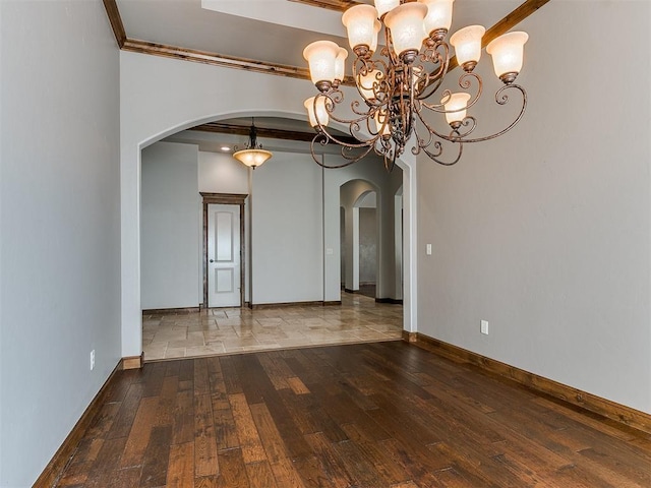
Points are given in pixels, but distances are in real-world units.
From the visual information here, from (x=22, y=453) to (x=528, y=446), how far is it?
8.05ft

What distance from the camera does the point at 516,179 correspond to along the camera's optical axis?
327 cm

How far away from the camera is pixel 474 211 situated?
12.3 feet

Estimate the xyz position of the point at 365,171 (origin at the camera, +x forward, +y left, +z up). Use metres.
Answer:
(8.23, -0.86, 1.56)

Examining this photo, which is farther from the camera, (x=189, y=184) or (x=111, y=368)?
(x=189, y=184)

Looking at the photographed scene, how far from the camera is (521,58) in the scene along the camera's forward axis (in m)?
2.27

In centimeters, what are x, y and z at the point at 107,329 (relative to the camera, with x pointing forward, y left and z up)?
(309, 175, -69)

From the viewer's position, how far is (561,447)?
2137mm

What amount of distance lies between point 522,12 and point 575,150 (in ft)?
4.30

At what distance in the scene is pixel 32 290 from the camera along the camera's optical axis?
1.67 metres

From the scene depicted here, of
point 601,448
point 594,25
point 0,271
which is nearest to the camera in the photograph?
point 0,271

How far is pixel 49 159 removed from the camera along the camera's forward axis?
186cm

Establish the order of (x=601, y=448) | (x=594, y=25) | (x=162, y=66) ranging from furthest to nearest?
(x=162, y=66) → (x=594, y=25) → (x=601, y=448)

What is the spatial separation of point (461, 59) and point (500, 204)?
1495 millimetres

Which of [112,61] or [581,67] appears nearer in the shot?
[581,67]

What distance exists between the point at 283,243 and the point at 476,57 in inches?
224

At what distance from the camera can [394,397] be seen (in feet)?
9.48

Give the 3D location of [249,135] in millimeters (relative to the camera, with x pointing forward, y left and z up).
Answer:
(6379, 1260, 1801)

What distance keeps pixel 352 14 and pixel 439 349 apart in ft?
11.2

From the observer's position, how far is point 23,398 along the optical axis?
5.16ft

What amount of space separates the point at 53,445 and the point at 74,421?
359 millimetres

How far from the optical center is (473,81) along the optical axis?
382 cm

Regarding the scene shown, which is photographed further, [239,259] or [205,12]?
[239,259]
